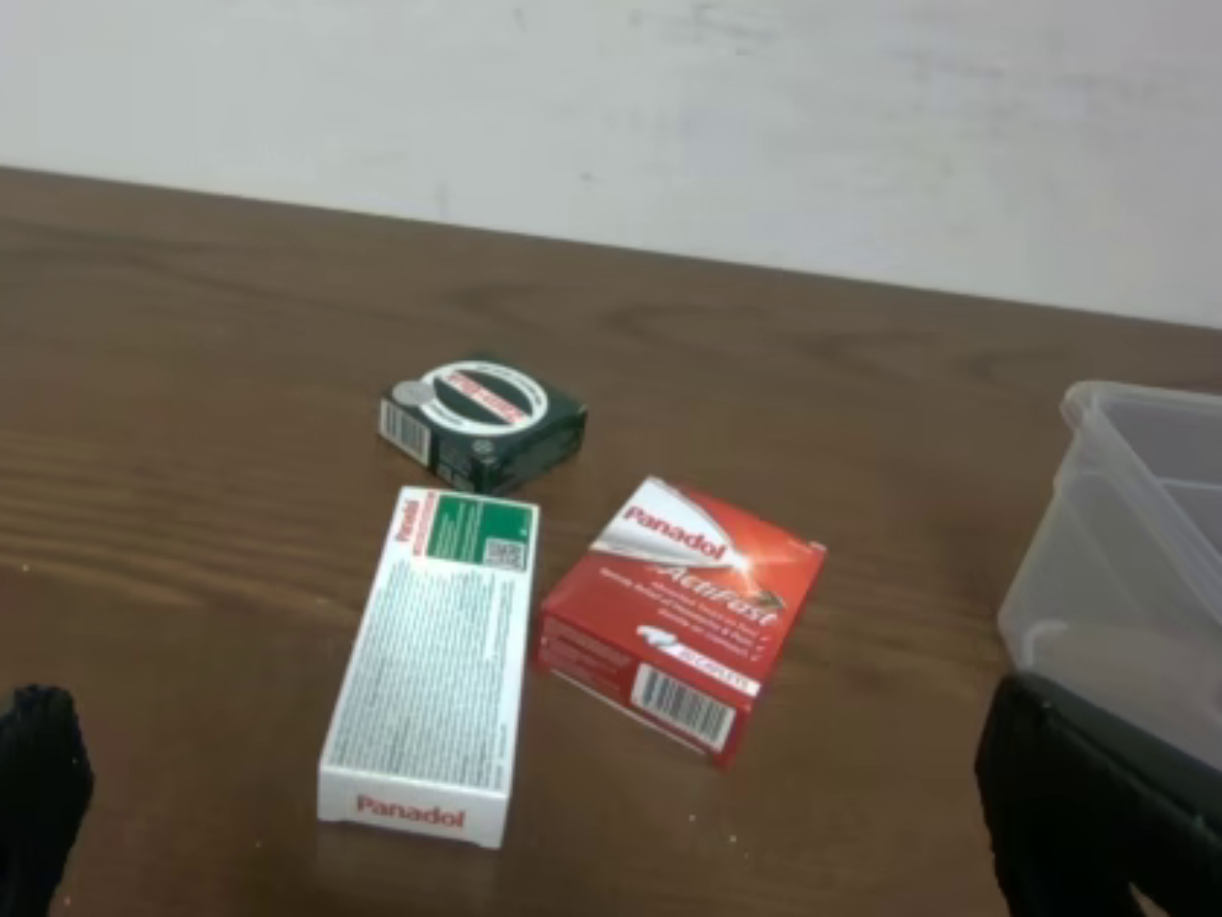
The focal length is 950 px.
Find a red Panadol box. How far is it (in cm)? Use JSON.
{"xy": [673, 606], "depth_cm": 30.1}
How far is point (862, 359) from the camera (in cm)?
52.3
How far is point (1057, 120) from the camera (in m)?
0.551
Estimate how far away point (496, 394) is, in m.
0.399
